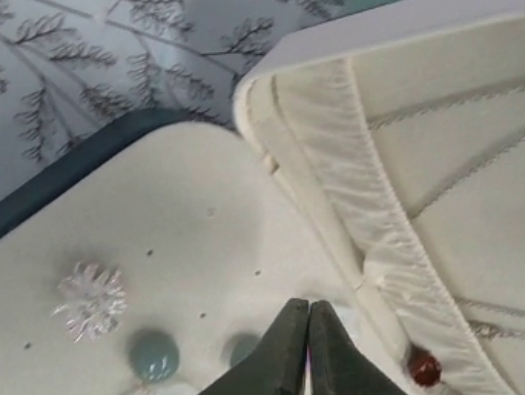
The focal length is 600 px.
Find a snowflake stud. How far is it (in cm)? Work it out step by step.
Pixel: (94, 292)
Edge pixels: (83, 337), (99, 267)
Span in pixels = √((99 − 83)² + (337 − 267)²) = 72 px
Physical span ≈ 2.0 cm
Depth = focal length × physical span ÷ span in pixels = 600 × 2.0 ÷ 72 = 16.7 cm
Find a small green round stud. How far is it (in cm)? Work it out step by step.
Pixel: (152, 354)
Edge pixels: (154, 331), (154, 381)
Span in pixels = 381 − 331 = 50 px
Physical span ≈ 1.5 cm
Depth = focal length × physical span ÷ span in pixels = 600 × 1.5 ÷ 50 = 18.0 cm
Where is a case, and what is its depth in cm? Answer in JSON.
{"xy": [470, 165], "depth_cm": 14.8}
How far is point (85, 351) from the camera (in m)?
0.167
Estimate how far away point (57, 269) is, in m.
0.156
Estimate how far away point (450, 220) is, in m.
0.167
